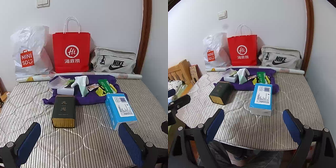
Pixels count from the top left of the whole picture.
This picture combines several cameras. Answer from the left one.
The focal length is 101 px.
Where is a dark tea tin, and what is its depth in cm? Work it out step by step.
Position in the image: (64, 110)
Endpoints: (52, 111), (75, 112)
Apparent span = sqrt((75 - 52)^2 + (112 - 111)^2) = 23 px
Real span: about 8.1 cm
Distance from the camera = focal length * real span / apparent span = 101 * 8.1 / 23 = 35.6 cm
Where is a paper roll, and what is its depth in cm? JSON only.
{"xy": [127, 75], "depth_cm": 64.8}
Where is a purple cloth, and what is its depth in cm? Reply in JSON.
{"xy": [94, 96], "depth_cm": 44.9}
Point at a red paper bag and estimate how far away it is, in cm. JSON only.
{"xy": [71, 52], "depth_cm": 58.1}
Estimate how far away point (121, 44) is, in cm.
69.9
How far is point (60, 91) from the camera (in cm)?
47.2
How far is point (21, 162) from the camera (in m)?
0.059
